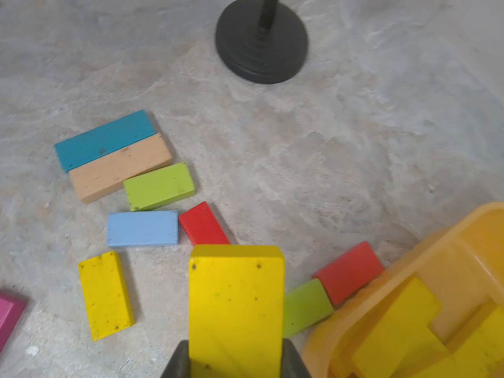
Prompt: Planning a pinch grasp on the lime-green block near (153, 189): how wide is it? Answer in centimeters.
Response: 3.3 cm

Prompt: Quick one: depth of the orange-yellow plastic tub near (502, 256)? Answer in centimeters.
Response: 24.7 cm

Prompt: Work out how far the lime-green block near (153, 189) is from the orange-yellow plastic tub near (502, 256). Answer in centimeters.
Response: 33.8 cm

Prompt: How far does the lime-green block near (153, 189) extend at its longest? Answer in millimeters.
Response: 60 mm

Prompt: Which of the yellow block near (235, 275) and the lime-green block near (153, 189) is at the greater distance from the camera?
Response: the lime-green block

